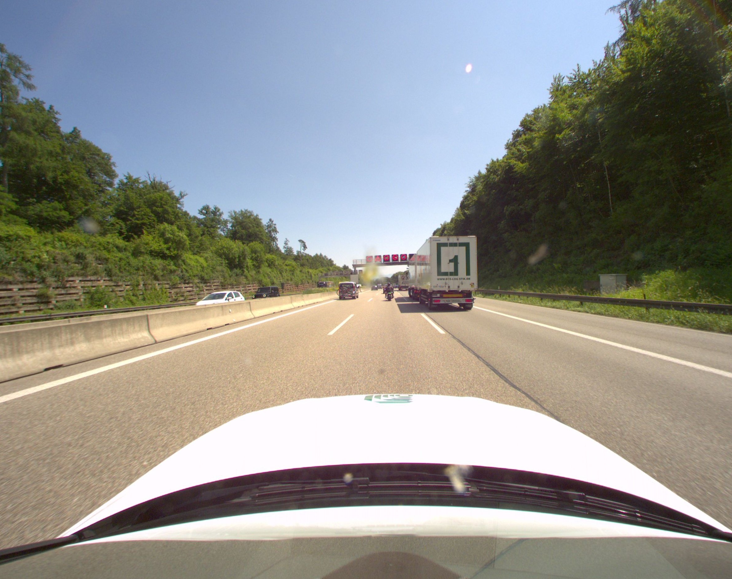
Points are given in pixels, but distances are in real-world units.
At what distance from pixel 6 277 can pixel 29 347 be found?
28827mm

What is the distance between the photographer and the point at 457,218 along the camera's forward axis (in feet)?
254

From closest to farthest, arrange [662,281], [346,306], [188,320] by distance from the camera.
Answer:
1. [188,320]
2. [662,281]
3. [346,306]

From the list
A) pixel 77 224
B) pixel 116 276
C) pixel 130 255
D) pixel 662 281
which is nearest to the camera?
pixel 662 281

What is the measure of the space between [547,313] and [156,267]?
1774 inches

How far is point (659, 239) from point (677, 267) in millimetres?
4896

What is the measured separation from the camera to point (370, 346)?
23.7ft

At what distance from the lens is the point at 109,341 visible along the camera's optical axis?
7420mm

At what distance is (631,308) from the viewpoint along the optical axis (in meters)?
11.4

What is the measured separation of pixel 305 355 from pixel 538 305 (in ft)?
53.2

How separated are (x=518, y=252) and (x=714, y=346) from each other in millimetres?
36811

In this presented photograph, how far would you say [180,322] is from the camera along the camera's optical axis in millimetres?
9879

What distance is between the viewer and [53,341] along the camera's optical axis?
20.7 ft

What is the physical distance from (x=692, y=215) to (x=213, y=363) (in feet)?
82.9

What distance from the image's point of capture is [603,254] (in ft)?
72.2

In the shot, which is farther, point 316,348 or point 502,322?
point 502,322

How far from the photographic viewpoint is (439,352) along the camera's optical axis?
640 cm

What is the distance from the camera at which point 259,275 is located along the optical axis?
70703 millimetres

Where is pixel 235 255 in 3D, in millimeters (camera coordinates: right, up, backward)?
(-24778, 6469, -59067)

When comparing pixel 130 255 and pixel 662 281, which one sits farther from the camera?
pixel 130 255

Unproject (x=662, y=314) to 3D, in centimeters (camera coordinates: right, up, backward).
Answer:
(1043, -88, -989)

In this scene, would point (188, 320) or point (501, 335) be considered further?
point (188, 320)

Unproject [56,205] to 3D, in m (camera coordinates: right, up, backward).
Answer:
(-44.66, 12.07, -46.20)
